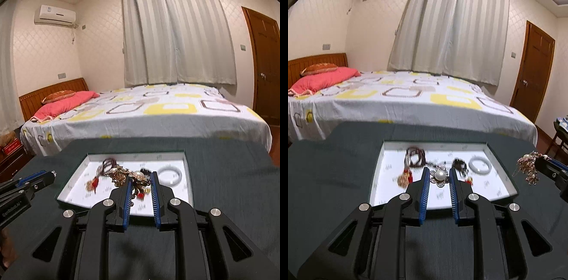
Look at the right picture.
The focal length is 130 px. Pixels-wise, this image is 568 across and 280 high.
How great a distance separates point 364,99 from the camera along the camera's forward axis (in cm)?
57.9

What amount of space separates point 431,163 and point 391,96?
0.468m

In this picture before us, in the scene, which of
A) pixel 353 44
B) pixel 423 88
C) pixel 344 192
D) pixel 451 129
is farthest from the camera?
pixel 353 44

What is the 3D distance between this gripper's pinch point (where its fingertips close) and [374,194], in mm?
190

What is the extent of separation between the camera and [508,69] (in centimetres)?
163.5

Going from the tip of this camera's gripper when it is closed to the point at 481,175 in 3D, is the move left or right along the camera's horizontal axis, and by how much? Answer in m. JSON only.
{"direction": "right", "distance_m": 0.132}

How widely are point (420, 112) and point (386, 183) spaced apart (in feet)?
1.226

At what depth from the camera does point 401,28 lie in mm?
1354

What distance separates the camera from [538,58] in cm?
138.8

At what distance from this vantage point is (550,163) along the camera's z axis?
0.356 feet

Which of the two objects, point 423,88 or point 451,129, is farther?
point 423,88

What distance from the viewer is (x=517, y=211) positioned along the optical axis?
2.11 inches

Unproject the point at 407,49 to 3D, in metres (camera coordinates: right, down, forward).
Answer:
(-0.316, -1.267, 1.546)

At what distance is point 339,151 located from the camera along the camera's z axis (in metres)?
0.348

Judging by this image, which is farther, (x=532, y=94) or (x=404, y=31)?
(x=532, y=94)

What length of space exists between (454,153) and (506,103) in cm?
214.8

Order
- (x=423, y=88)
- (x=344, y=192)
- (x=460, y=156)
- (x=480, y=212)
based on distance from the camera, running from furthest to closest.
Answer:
(x=423, y=88) > (x=460, y=156) > (x=344, y=192) > (x=480, y=212)

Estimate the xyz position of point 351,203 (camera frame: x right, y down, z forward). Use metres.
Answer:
(-0.166, 0.133, 0.223)

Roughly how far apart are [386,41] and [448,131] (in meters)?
1.874

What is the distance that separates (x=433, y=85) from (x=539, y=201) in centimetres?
100.9

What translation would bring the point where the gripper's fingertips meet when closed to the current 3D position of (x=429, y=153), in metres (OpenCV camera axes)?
(-0.009, 0.005, 0.261)

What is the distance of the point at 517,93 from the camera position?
1811 millimetres

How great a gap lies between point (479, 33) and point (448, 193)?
2045mm

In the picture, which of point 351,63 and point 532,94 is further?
point 532,94

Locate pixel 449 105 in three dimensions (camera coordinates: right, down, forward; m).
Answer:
(0.093, -0.152, 0.571)

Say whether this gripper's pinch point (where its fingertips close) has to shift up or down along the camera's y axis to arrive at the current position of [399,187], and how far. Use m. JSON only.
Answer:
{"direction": "down", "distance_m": 0.071}

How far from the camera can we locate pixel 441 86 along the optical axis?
3.223ft
